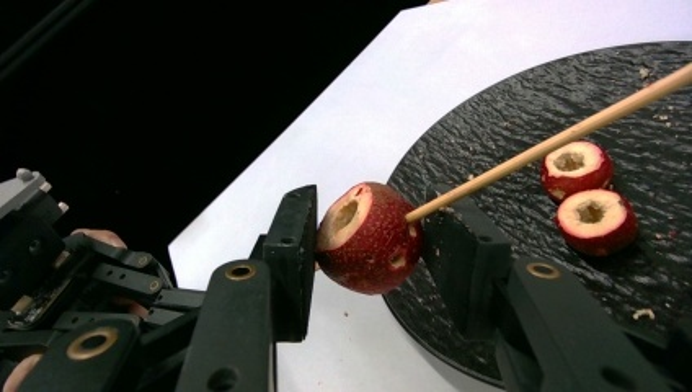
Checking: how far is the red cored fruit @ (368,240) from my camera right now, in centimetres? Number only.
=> 8.9
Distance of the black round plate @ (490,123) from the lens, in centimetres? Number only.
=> 24.5
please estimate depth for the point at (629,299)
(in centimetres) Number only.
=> 13.5
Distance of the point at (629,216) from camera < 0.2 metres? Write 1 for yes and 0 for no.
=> 1
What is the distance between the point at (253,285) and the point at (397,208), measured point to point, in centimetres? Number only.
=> 4.4
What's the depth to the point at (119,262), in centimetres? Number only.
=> 20.5
